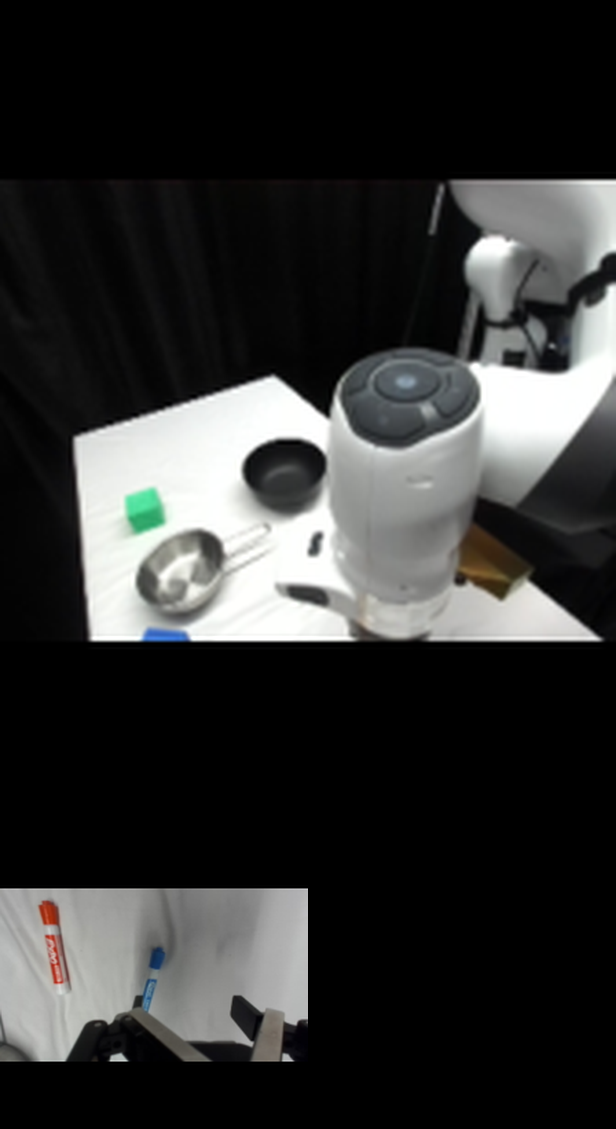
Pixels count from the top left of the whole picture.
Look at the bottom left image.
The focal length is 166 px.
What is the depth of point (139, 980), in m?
0.242
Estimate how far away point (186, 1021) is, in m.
0.264
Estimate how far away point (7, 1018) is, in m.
0.243
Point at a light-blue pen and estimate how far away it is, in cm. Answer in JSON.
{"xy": [153, 974], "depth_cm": 22.1}
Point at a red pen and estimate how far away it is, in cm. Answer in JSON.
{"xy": [54, 948], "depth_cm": 21.1}
